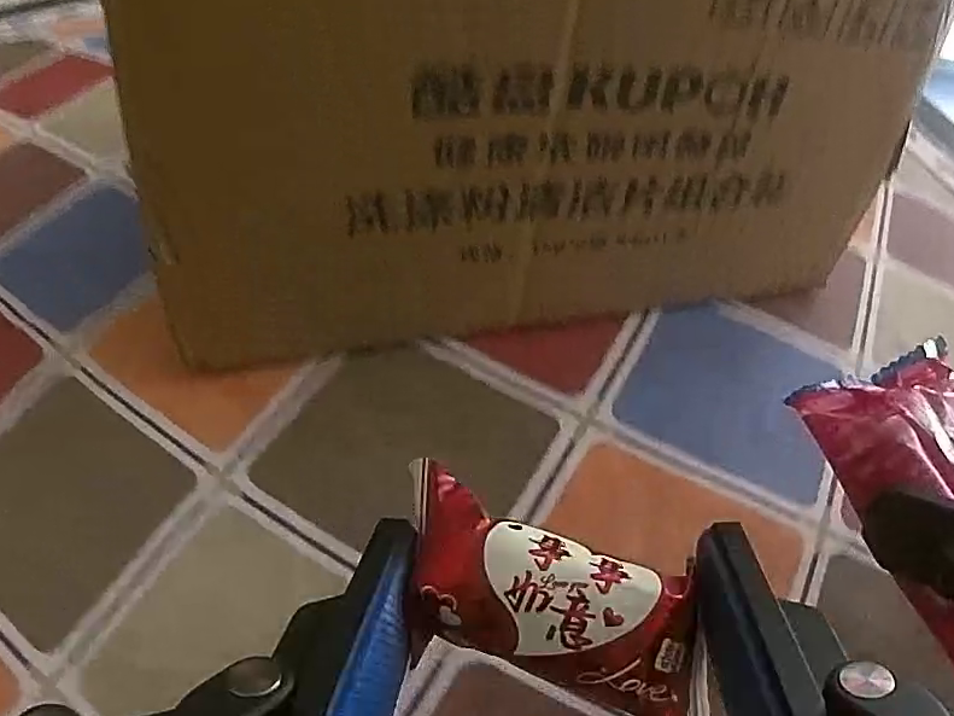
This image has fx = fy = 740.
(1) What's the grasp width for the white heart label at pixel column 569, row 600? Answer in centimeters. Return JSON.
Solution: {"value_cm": 2.4}
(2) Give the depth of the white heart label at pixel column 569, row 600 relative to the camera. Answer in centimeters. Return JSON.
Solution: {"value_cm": 11.3}
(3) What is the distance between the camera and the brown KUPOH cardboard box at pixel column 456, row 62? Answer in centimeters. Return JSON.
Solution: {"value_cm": 15.5}
